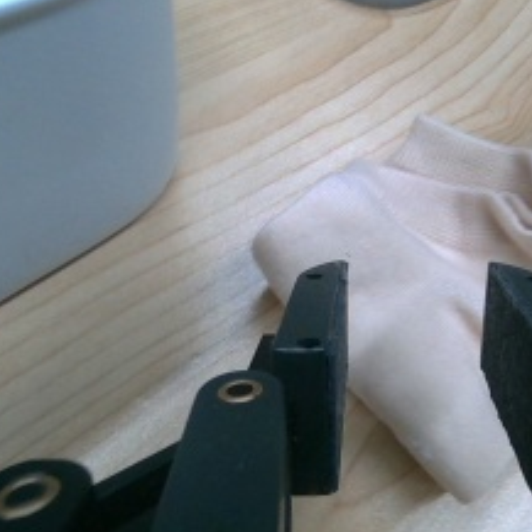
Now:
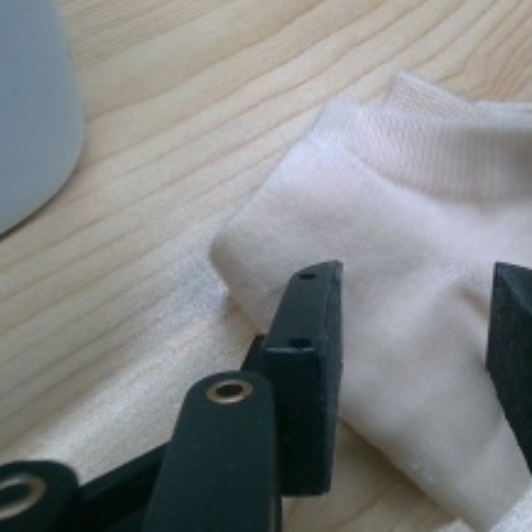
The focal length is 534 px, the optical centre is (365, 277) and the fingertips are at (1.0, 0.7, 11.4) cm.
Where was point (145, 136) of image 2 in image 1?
[222, 156]
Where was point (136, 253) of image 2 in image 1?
[216, 256]
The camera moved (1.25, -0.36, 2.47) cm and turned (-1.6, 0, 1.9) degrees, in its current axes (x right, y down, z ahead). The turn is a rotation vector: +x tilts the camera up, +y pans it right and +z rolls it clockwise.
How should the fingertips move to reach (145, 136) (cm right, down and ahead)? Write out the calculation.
Same point in image 1: (222, 156)
Lens distortion: small
With the camera's turn undone = (222, 156) rotated by (1.6, 0, -1.9) degrees = (217, 145)
Parallax in x = 217 − 145 = 72 px
Pixels from centre = 217 − 365 = -148 px
Depth = (focal length × move right − pixels from centre × move ahead) ÷ parallax = (534 × 1.25 − (-148) × 2.47) ÷ 72 = (667.5 − (-365.56)) ÷ 72 = 1033.06 ÷ 72 = 14.3 cm
Right of the camera = (x − centre x) × depth ÷ focal length = (145 − 365) × 14.3 ÷ 534 = -5.9 cm
Down from the camera = (y − centre y) × depth ÷ focal length = (136 − 277) × 14.3 ÷ 534 = -3.8 cm
From the fingertips = (right, down, depth) − fingertips = (-5.9, -3.8, 14.3) − (1.0, 0.7, 11.4) = (-6.9, -4.5, 2.9) cm
Is that point where the fingertips would close? no
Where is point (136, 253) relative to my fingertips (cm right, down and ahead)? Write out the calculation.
Same point in image 1: (216, 256)
Lens distortion: small
With the camera's turn undone = (216, 256) rotated by (1.6, 0, -1.9) degrees = (215, 246)
Parallax in x = 215 − 136 = 79 px
Pixels from centre = 215 − 365 = -150 px
Depth = (focal length × move right − pixels from centre × move ahead) ÷ parallax = (534 × 1.25 − (-150) × 2.47) ÷ 79 = (667.5 − (-370.5)) ÷ 79 = 1038 ÷ 79 = 13.1 cm
Right of the camera = (x − centre x) × depth ÷ focal length = (136 − 365) × 13.1 ÷ 534 = -5.6 cm
Down from the camera = (y − centre y) × depth ÷ focal length = (253 − 277) × 13.1 ÷ 534 = -0.6 cm
From the fingertips = (right, down, depth) − fingertips = (-5.6, -0.6, 13.1) − (1.0, 0.7, 11.4) = (-6.6, -1.3, 1.7) cm
Is that point where the fingertips would close? no
